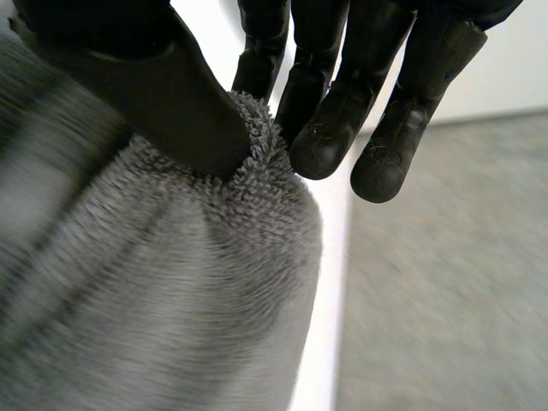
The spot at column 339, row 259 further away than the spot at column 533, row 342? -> Yes
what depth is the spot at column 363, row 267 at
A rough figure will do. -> I'd estimate 0.68 m.
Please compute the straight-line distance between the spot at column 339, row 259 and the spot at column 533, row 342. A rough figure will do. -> Close to 0.33 m.
